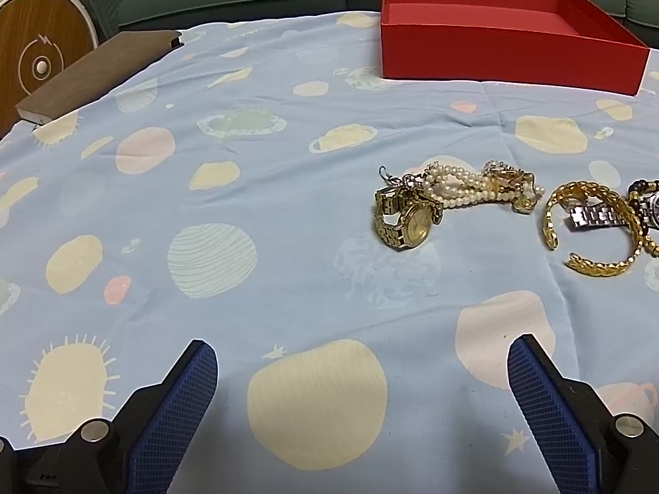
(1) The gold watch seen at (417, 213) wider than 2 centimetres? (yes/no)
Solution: Yes
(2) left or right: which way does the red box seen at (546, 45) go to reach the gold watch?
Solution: Left
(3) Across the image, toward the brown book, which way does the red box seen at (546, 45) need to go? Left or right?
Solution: Left
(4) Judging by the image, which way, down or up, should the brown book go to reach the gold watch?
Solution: Down
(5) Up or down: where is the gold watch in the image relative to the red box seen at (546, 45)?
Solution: Down
